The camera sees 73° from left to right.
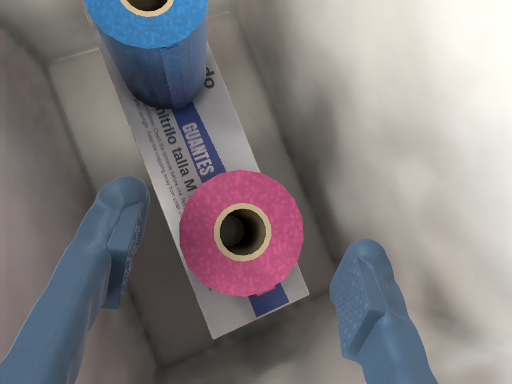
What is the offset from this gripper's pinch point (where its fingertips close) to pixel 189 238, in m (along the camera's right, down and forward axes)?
(-0.023, -0.001, 0.004)

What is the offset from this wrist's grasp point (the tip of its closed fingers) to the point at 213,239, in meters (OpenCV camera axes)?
(-0.013, 0.000, 0.005)

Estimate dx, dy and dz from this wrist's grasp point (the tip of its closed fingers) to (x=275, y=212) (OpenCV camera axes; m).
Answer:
(0.012, -0.011, 0.010)

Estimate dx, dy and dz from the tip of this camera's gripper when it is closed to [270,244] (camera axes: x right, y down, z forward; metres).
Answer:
(0.010, 0.002, 0.009)

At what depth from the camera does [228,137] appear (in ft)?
0.726

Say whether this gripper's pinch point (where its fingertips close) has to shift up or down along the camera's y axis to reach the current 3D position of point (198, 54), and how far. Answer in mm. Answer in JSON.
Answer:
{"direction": "up", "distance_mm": 88}

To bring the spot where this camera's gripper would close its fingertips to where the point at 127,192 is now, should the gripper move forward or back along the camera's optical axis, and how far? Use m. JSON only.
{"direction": "back", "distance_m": 0.020}

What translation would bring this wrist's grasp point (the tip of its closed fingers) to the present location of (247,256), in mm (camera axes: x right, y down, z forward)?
(0, 7, 7)

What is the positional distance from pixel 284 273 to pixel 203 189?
0.048m

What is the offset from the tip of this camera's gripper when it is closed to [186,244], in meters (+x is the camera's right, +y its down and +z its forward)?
(-0.024, 0.002, 0.003)

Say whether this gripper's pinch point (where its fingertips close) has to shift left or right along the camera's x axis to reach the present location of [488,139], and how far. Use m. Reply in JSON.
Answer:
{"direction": "right", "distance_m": 0.096}

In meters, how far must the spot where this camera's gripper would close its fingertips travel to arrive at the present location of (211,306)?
0.093

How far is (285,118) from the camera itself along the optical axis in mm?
332

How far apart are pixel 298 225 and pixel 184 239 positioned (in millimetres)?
48

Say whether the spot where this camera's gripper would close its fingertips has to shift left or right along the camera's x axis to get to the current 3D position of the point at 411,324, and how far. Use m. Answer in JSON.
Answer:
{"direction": "right", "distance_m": 0.050}

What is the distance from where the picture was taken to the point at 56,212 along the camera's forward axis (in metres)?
0.226

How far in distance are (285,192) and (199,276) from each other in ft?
0.162

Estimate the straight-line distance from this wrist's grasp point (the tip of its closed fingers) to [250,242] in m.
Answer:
0.040

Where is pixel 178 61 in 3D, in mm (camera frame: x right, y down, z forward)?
(-36, -60, 159)

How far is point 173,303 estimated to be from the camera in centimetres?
32.0
